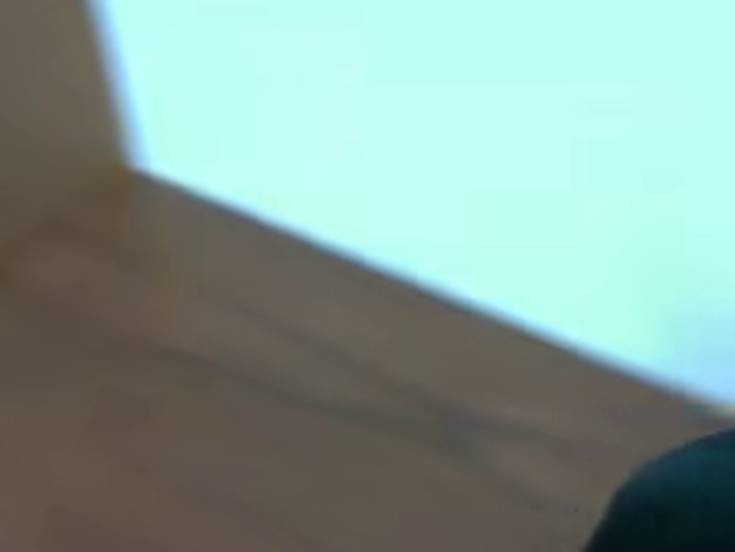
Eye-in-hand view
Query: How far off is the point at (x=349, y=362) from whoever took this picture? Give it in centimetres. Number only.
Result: 68.4
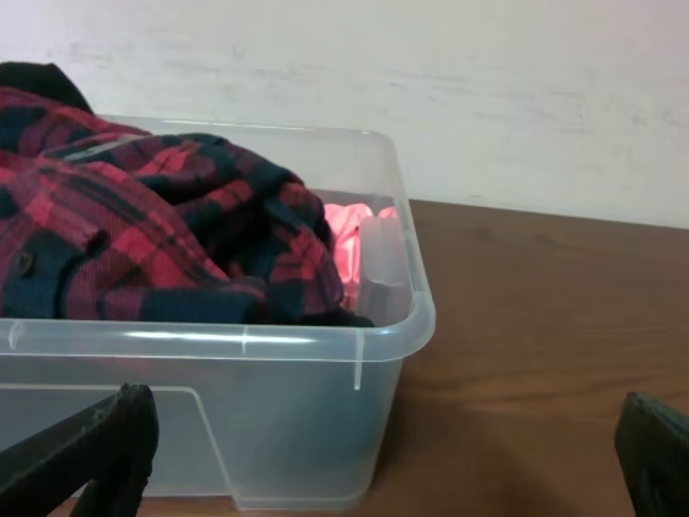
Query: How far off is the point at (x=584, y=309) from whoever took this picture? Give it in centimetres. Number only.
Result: 42.3
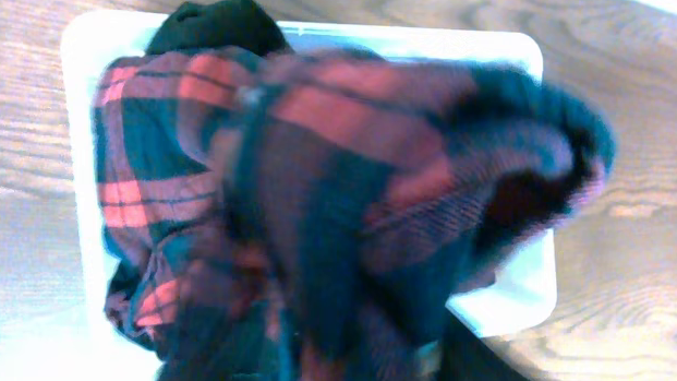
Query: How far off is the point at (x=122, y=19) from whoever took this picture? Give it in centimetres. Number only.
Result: 23.2
